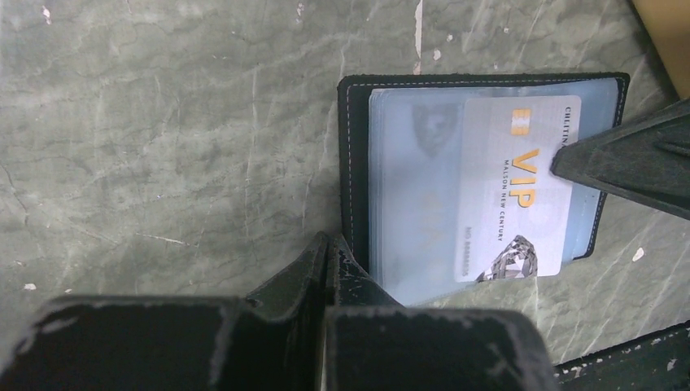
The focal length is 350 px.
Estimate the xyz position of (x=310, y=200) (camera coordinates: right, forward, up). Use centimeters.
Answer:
(-1.4, 14.6, -0.1)

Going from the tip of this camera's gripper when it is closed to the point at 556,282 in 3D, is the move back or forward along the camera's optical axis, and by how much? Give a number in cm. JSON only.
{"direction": "forward", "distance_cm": 6.3}

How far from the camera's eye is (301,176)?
14.2 cm

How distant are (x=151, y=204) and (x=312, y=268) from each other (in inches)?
2.69

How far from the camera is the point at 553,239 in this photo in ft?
0.55

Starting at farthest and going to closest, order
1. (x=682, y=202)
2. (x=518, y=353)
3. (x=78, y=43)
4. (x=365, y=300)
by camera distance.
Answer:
(x=682, y=202), (x=78, y=43), (x=365, y=300), (x=518, y=353)

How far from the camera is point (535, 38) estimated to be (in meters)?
0.16

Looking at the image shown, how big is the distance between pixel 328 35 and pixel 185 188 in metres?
0.08

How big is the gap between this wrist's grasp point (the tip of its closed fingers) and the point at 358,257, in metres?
0.01

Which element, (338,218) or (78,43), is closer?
(78,43)

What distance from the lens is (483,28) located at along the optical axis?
149 mm

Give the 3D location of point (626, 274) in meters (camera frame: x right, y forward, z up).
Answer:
(0.190, 0.233, -0.051)

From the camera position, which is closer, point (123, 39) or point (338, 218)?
point (123, 39)

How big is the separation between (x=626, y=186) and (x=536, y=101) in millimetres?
51

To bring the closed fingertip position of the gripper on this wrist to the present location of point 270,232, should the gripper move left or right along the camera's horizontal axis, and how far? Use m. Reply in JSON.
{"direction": "left", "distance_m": 0.024}

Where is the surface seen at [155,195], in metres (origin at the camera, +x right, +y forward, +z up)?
(-0.068, 0.126, 0.001)

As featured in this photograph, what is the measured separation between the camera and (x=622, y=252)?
0.738 ft

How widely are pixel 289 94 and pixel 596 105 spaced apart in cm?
14.0

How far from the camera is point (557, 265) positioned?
172mm

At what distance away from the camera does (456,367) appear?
3.1cm

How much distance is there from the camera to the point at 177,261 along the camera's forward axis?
135 mm

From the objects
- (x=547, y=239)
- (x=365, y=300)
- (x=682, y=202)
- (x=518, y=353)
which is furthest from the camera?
(x=547, y=239)

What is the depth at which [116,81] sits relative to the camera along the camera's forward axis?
0.11 metres

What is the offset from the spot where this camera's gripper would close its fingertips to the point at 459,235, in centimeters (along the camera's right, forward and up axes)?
(5.7, 0.6, 0.1)

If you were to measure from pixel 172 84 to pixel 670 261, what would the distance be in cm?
32.6

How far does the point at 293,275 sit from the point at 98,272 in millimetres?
83

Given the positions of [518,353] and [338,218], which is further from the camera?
[338,218]
